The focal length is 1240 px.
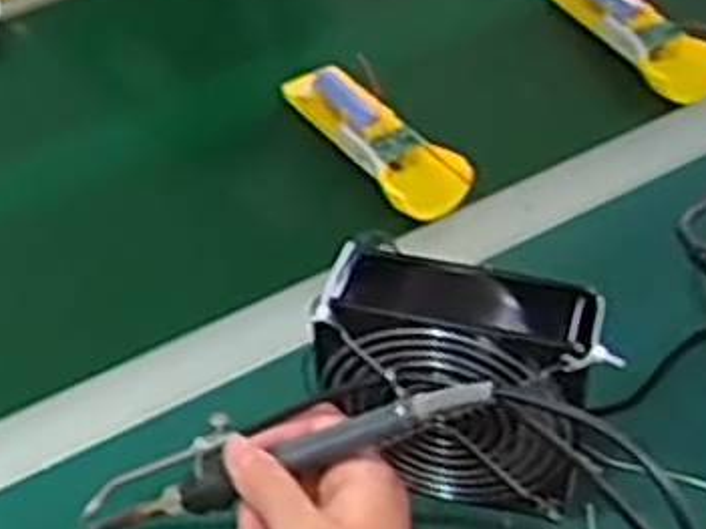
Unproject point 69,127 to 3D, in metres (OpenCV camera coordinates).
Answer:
(-0.232, -0.112, 1.005)

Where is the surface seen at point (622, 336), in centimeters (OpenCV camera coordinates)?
(16.5, 4.4, 77.3)

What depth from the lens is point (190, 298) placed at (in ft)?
3.60

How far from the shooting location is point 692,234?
0.66 meters

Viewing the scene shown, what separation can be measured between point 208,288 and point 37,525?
0.51 m

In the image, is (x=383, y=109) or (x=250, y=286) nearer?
(x=383, y=109)

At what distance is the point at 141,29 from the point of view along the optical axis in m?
1.15

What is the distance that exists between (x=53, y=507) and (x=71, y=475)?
0.02 metres

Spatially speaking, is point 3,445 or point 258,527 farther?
point 3,445

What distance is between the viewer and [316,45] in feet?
3.85

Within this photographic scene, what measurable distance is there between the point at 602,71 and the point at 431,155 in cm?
18.4

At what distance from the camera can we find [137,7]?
1.13m

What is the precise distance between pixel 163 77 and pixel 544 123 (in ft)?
1.56

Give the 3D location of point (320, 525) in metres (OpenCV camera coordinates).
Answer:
(-0.013, 0.106, 0.506)

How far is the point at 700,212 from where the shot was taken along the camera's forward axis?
0.67 m

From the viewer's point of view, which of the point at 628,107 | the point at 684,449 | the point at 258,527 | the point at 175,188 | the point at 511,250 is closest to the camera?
the point at 258,527

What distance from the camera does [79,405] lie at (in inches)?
25.73

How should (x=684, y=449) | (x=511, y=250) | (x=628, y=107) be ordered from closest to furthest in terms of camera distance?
(x=684, y=449), (x=511, y=250), (x=628, y=107)

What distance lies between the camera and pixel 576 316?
21.09 inches

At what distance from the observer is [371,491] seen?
20.12 inches

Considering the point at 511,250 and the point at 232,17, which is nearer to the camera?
the point at 511,250

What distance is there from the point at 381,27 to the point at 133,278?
33.2cm

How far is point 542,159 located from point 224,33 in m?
0.42
